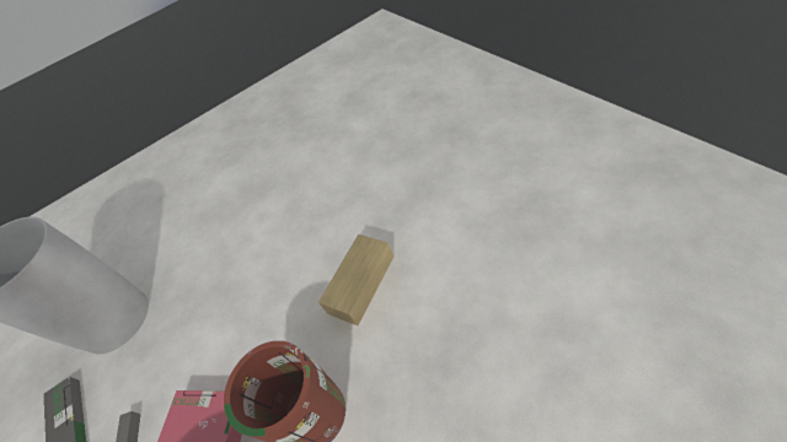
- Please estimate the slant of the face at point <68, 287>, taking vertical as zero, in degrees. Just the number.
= 1
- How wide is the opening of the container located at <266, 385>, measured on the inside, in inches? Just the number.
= 2
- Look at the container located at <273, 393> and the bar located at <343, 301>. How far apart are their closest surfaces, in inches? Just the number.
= 2
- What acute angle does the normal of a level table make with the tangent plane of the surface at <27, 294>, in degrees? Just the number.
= 0
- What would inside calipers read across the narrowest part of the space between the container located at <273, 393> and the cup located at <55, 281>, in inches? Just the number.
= 7
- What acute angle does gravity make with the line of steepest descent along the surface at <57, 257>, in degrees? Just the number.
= 1
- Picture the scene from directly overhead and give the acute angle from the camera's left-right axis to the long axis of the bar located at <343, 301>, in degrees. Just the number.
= 64
